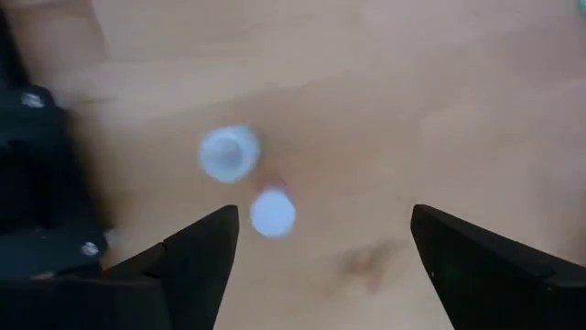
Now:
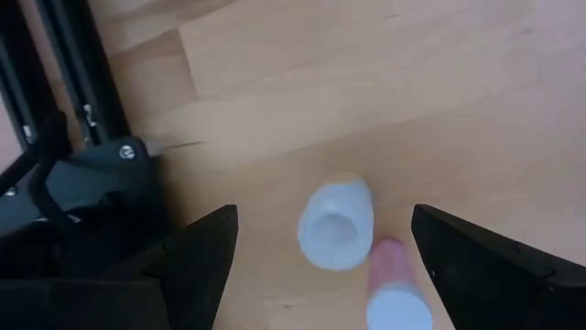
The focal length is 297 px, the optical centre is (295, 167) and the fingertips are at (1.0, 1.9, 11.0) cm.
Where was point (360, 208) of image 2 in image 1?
[246, 141]
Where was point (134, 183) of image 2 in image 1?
[40, 131]
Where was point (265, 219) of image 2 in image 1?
[172, 159]
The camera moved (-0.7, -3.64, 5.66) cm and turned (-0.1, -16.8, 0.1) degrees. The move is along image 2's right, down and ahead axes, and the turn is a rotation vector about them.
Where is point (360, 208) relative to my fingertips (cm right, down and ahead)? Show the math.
Match in image 1: (246, 141)
Lens distortion: small
Without the rotation = (246, 141) rotated by (0.1, 16.8, -0.1) degrees = (334, 141)
Disparity in y = 141 - 208 = -67 px
Pixels from centre = 141 - 167 = -26 px
Depth = (focal length * move down - pixels from centre * move ahead) / disparity = (297 * (-3.64) - (-26) * 5.66) / (-67) = (-1081.08 - (-147.16)) / (-67) = -933.92 / (-67) = 13.9 cm
Right of the camera = (x - centre x) * depth / focal length = (360 - 295) * 13.9 / 297 = 3.0 cm
Down from the camera = (y - centre y) * depth / focal length = (208 - 167) * 13.9 / 297 = 1.9 cm
Offset = (right, down, depth) - fingertips = (3.0, 1.9, 13.9) - (1.0, 1.9, 11.0) = (2.0, 0.0, 2.9) cm
Between the fingers? no
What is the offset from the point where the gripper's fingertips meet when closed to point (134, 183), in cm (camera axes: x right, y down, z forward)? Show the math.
Match in image 1: (40, 131)
Lens distortion: small
Without the rotation = (40, 131) rotated by (0.1, 16.8, -0.1) degrees = (164, 137)
Disparity in y = 137 - 183 = -46 px
Pixels from centre = 137 - 167 = -30 px
Depth = (focal length * move down - pixels from centre * move ahead) / disparity = (297 * (-3.64) - (-30) * 5.66) / (-46) = (-1081.08 - (-169.8)) / (-46) = -911.28 / (-46) = 19.8 cm
Right of the camera ≈ -10.9 cm
Down from the camera ≈ 1.1 cm
Offset = (right, down, depth) - fingertips = (-10.9, 1.1, 19.8) - (1.0, 1.9, 11.0) = (-11.9, -0.8, 8.8) cm
Between the fingers? no
